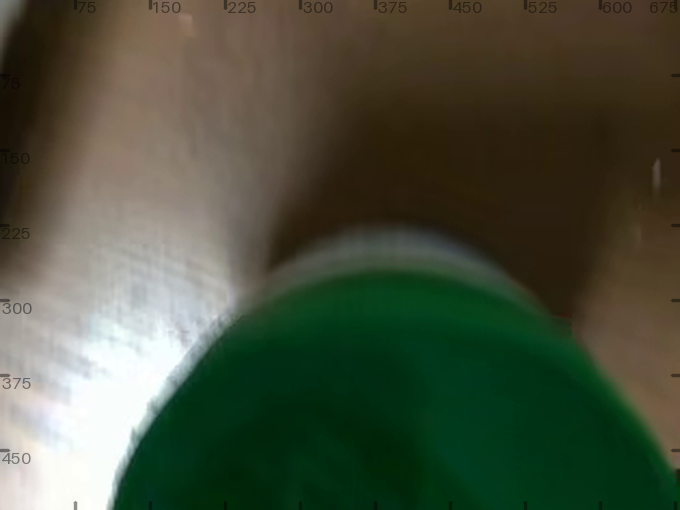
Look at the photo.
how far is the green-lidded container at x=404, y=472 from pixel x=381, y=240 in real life Around 85 millimeters.
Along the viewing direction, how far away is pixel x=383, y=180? Around 154 millimeters.
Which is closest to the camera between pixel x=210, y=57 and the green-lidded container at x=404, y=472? The green-lidded container at x=404, y=472.
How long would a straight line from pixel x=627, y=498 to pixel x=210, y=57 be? Around 120 millimeters.
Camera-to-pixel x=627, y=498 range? Around 75 millimeters.
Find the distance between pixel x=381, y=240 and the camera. Around 156 millimeters.
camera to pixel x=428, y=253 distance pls Around 156 millimeters.
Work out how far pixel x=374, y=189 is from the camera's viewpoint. Around 155 millimeters.
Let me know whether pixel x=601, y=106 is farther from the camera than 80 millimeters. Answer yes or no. Yes.
